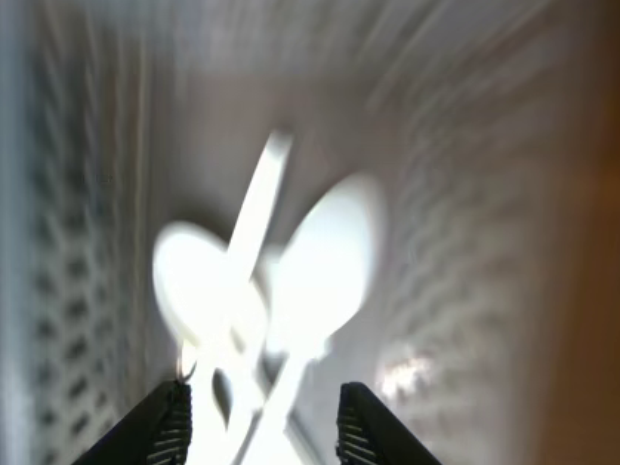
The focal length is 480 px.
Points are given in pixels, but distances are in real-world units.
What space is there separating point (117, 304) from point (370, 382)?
0.12 meters

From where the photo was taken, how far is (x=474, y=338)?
209 mm

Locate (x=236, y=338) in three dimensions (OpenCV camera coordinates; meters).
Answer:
(-0.030, 0.043, 0.193)

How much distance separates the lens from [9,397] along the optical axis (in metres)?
0.21

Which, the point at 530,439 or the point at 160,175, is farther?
the point at 530,439

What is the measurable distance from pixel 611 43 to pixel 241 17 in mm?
138

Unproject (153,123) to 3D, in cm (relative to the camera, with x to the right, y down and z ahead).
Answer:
(-6.3, -4.3, 18.7)

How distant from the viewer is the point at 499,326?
208 mm

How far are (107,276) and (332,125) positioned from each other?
0.11 m

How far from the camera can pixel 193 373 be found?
0.20 m

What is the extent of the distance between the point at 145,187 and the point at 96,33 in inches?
2.47

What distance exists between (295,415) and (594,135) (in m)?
0.17

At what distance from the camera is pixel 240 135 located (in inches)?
7.45

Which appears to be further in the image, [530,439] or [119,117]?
[530,439]

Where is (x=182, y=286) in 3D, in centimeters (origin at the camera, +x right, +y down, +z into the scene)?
(-5.0, 2.1, 18.4)

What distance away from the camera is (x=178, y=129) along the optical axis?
0.615ft

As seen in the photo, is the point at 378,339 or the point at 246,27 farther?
the point at 378,339

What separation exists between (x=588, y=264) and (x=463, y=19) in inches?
4.28

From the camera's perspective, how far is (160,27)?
182 mm

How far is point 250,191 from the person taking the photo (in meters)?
0.19

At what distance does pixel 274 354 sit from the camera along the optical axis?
204 millimetres
